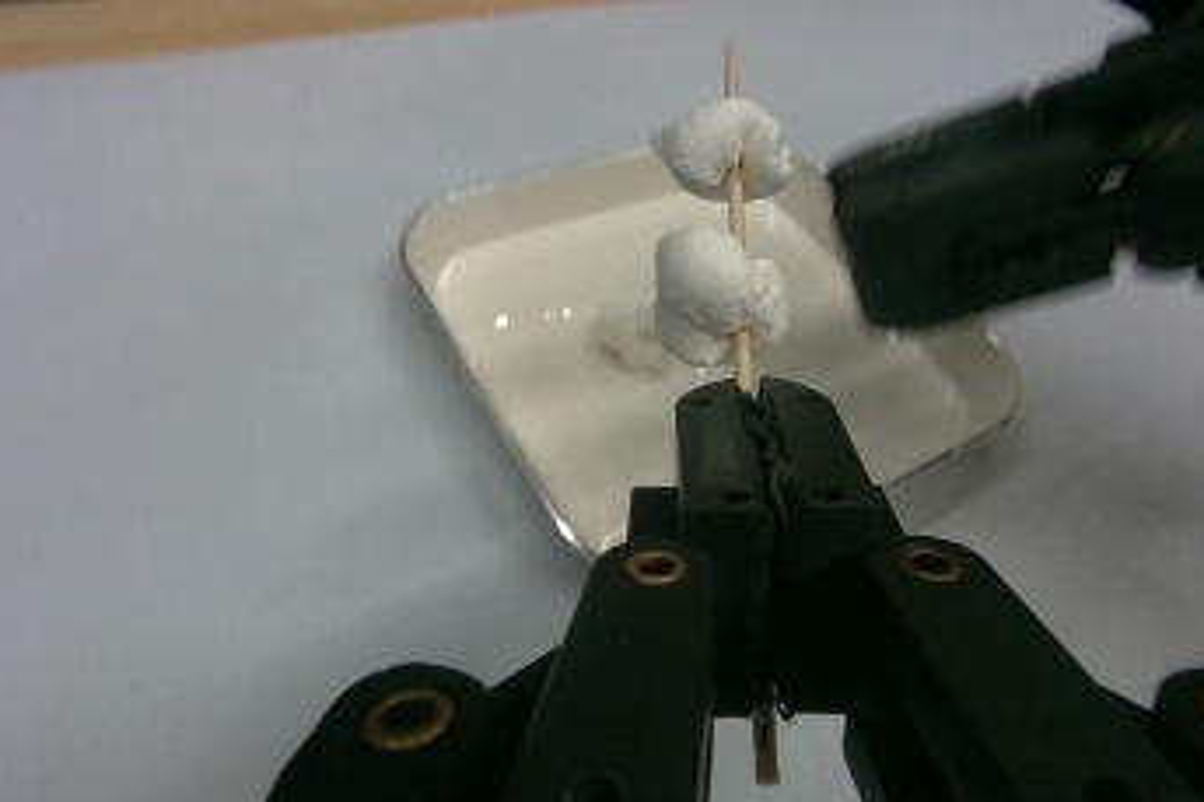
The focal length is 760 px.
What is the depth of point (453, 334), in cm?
20.5
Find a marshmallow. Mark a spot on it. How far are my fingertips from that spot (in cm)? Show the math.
Where the fingertips would meet: at (740, 471), depth: about 11.4 cm
Marshmallow: at (719, 138), depth: about 12.2 cm
Ahead = object depth - fingertip depth = 12.2 - 11.4 = 0.8 cm
Right of the fingertips: about -0.3 cm
Down from the fingertips: about -5.3 cm
Total distance = sqrt(ahead^2 + right^2 + down^2) = sqrt(0.8^2 + (-0.3)^2 + (-5.3)^2) = 5.4 cm
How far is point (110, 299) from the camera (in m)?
0.218
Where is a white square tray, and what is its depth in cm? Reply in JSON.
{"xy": [530, 250], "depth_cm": 25.4}
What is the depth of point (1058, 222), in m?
0.113
